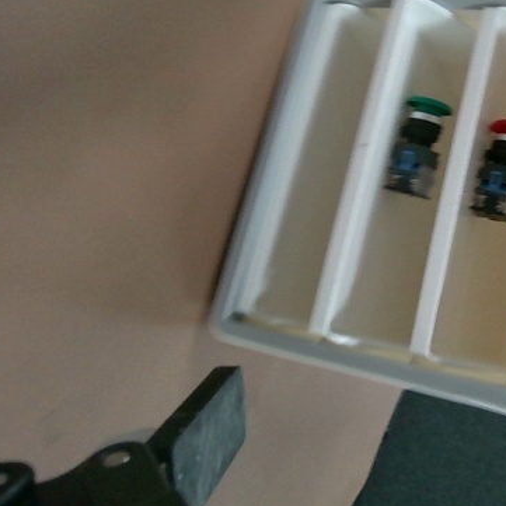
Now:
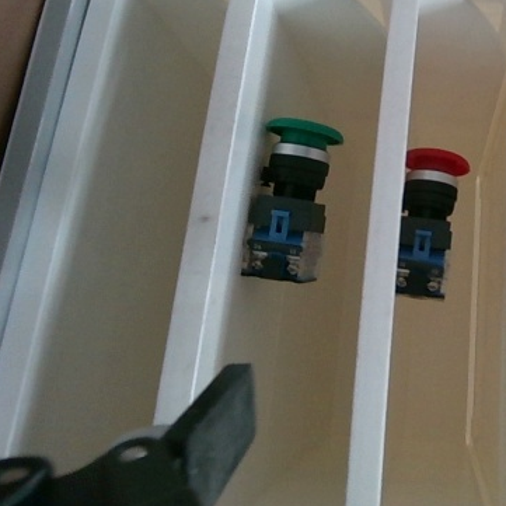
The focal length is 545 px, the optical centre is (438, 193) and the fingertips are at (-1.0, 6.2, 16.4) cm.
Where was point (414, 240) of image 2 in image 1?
[490, 177]
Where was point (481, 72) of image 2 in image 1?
out of view
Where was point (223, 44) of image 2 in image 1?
[382, 51]
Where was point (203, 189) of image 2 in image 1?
[364, 132]
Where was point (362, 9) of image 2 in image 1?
[469, 28]
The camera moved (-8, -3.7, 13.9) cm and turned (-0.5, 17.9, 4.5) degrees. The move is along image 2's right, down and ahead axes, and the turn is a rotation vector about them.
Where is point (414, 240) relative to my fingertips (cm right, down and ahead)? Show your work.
Same point in image 1: (490, 177)
Lens distortion: small
With the camera's turn undone = (490, 177) rotated by (0.5, -17.9, -4.5) degrees = (316, 175)
Parallax in x = 316 - 414 = -98 px
Pixels from centre = 316 - 438 = -122 px
Depth = (focal length · move right - pixels from centre · move ahead) / parallax = (545 · (-8) - (-122) · 13.9) / (-98) = (-4360 - (-1695.8)) / (-98) = -2664.2 / (-98) = 27.2 cm
Right of the camera = (x - centre x) · depth / focal length = (414 - 438) · 27.2 / 545 = -1.2 cm
Down from the camera = (y - centre y) · depth / focal length = (240 - 193) · 27.2 / 545 = 2.3 cm
From the fingertips = (right, down, depth) - fingertips = (-1.2, 2.3, 27.2) - (-1.0, 6.2, 16.4) = (-0.2, -3.9, 10.8) cm
If I closed now, would that point be between the fingertips? no
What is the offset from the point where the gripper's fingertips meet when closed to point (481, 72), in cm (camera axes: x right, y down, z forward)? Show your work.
Same point in image 1: out of view, so can't triangulate
Estimated depth ≈ 32.2 cm
Right of the camera = (x - centre x) · depth / focal length = (481 - 438) · 32.2 / 545 = 2.5 cm
Down from the camera = (y - centre y) · depth / focal length = (72 - 193) · 32.2 / 545 = -7.1 cm
From the fingertips = (right, down, depth) - fingertips = (2.5, -7.1, 32.2) - (-1.0, 6.2, 16.4) = (3.5, -13.3, 15.8) cm
If I closed now, would that point be between the fingertips? no
